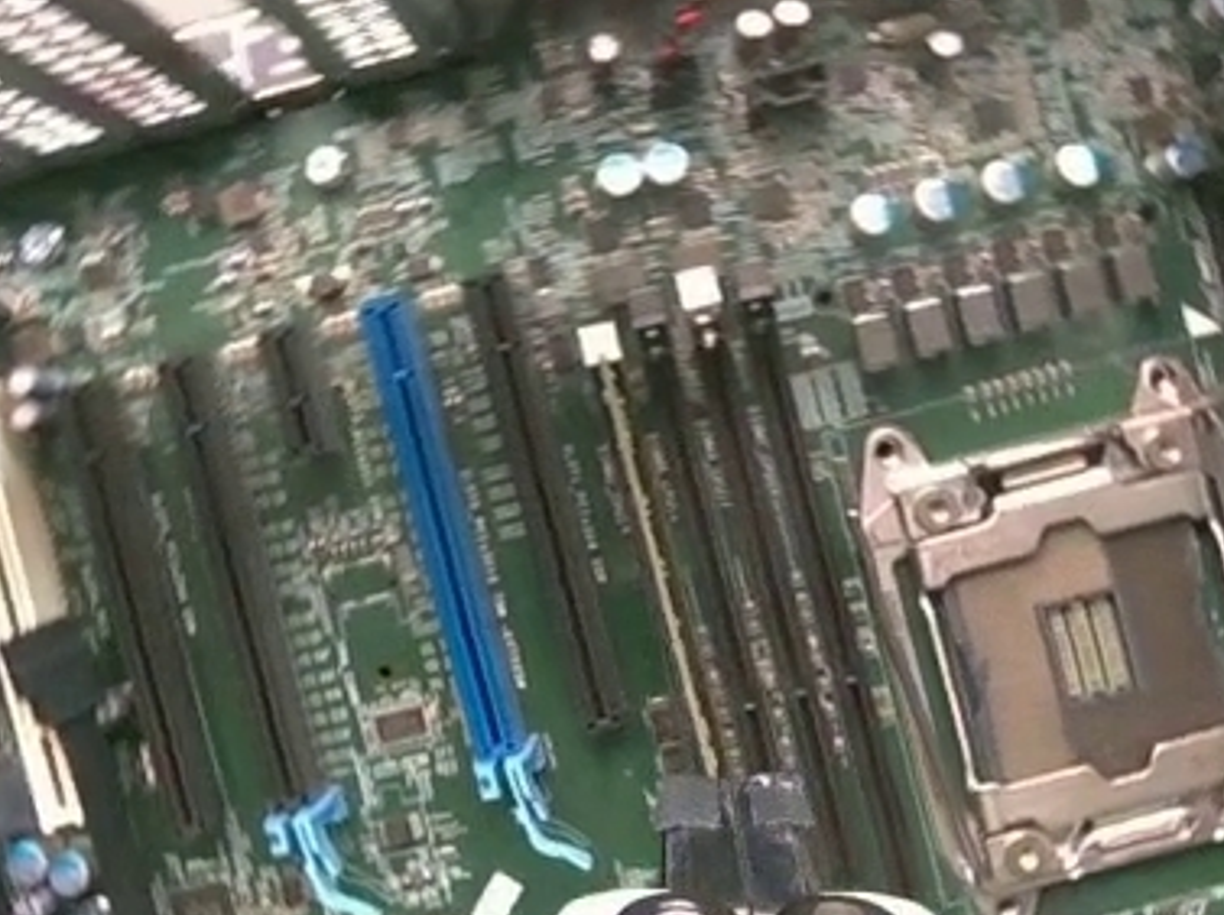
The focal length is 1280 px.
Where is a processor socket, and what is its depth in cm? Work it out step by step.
Pixel: (1092, 657)
Edge pixels: (1037, 446), (1140, 859)
Apparent span = √((1140 - 1037)² + (859 - 446)²) = 426 px
True span ≈ 8.3 cm
Depth = focal length × true span / apparent span = 1280 × 8.3 / 426 = 24.9 cm
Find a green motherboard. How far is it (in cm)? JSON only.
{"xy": [926, 186], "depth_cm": 24.5}
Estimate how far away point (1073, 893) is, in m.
0.253
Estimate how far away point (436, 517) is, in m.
0.245
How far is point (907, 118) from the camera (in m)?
0.254
